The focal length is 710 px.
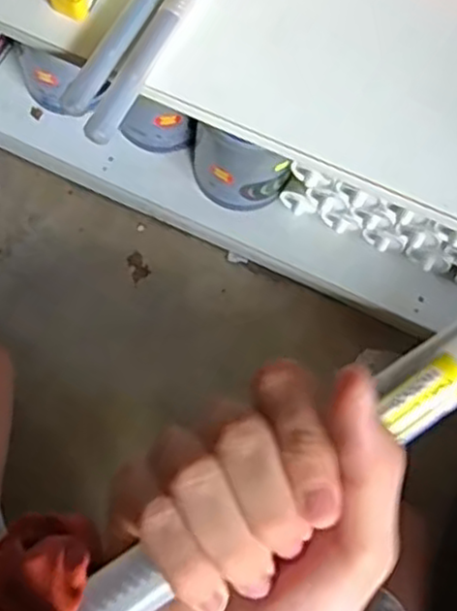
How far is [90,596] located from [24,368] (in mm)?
644

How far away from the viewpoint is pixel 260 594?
237 millimetres

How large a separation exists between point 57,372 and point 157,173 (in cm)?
26.5

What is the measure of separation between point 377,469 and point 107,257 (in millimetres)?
677

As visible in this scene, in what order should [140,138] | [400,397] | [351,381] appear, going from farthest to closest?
[140,138] → [400,397] → [351,381]

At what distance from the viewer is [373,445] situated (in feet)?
0.722

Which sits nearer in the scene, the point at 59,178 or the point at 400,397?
the point at 400,397

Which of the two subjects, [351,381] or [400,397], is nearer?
[351,381]

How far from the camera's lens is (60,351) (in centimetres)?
84.9

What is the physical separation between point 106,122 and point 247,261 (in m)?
0.388

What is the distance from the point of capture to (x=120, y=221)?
0.871 m

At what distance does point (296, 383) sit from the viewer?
233 mm

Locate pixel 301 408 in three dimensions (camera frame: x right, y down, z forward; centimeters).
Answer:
(2.2, 3.1, 22.8)

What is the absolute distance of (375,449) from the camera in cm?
22.0

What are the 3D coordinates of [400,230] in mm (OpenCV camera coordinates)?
(181, -81, 767)

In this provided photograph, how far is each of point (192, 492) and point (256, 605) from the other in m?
0.046

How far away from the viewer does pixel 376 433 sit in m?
0.219

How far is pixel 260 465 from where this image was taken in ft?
0.728

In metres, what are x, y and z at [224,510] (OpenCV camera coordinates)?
(-0.002, 0.060, 0.222)

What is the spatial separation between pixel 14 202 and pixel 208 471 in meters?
0.717

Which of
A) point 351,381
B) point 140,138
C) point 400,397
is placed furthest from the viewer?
point 140,138

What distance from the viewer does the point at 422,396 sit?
0.245 meters

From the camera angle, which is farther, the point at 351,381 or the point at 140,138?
the point at 140,138
